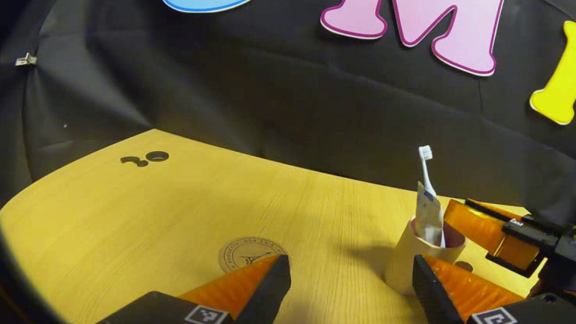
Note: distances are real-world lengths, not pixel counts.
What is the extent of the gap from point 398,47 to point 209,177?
0.445m

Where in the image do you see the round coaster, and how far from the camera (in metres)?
[251,251], 0.308 metres

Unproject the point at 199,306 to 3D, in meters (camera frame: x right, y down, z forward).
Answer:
(-0.043, 0.068, 0.085)

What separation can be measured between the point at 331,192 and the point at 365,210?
80 mm

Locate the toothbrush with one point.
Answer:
(426,169)

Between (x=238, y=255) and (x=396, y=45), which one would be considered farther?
(x=396, y=45)

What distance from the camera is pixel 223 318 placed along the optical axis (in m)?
0.078

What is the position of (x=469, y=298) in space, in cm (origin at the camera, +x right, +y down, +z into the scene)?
(7.5, 7.4, 7.4)

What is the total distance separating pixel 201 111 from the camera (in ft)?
1.796

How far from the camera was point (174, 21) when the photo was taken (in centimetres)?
43.1

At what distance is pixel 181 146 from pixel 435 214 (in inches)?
21.29

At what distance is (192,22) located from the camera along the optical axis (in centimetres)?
42.6

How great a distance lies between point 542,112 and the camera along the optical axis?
33.9cm

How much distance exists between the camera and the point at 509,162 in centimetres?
42.5

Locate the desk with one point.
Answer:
(114, 229)

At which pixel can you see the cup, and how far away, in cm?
(407, 254), 24.0 cm

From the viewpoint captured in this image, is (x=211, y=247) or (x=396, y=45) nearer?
(x=211, y=247)

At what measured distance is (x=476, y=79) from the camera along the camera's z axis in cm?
36.0

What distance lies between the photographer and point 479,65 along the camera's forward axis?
1.121ft

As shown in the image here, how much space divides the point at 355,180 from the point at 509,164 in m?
0.398

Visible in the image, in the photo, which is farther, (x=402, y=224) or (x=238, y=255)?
(x=402, y=224)

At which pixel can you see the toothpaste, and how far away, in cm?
[429,218], 21.7 cm
